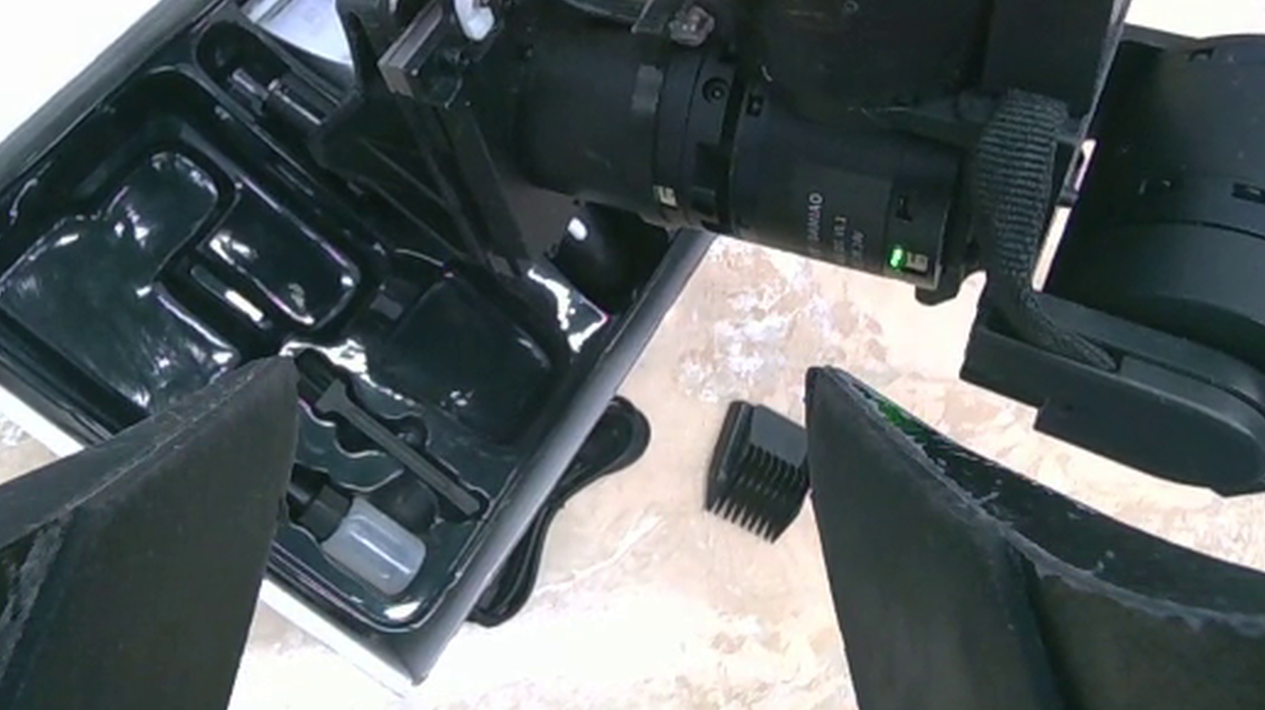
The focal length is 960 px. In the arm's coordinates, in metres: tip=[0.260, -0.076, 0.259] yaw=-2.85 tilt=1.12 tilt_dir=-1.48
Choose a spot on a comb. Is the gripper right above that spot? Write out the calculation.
Comb: at (757, 490)
Going straight down, the gripper lands at: (339, 416)
Offset right in the picture ≈ 0.195 m
Offset up in the picture ≈ -0.027 m
Picture right, in the arm's axes = (cos(yaw), sin(yaw)) = (cos(-2.85), sin(-2.85)) = (-0.958, -0.287)
Picture up, in the arm's axes = (-sin(yaw), cos(yaw)) = (0.287, -0.958)
Move = offset right · picture right + offset up · picture up = 0.195 · (-0.958, -0.287) + (-0.027) · (0.287, -0.958) = (-0.195, -0.030) m
New position = tip + move = (0.260, -0.076) + (-0.195, -0.030) = (0.065, -0.106) m
Length of the move = √((-0.195)² + (-0.030)²) = 0.197 m
Lined up (within 0.02 m)? 0.197 ≥ 0.02, so no
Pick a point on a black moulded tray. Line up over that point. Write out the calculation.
Black moulded tray: at (152, 241)
Going straight down, the gripper lands at: (339, 416)
Offset right in the picture ≈ -0.066 m
Offset up in the picture ≈ 0.063 m
Picture right, in the arm's axes = (cos(yaw), sin(yaw)) = (cos(-2.85), sin(-2.85)) = (-0.958, -0.287)
Picture up, in the arm's axes = (-sin(yaw), cos(yaw)) = (0.287, -0.958)
Move = offset right · picture right + offset up · picture up = -0.066 · (-0.958, -0.287) + 0.063 · (0.287, -0.958) = (0.081, -0.041) m
New position = tip + move = (0.260, -0.076) + (0.081, -0.041) = (0.341, -0.117) m
Length of the move = √(0.081² + (-0.041)²) = 0.091 m
Already lined up (within 0.02 m)? 0.091 ≥ 0.02, so no
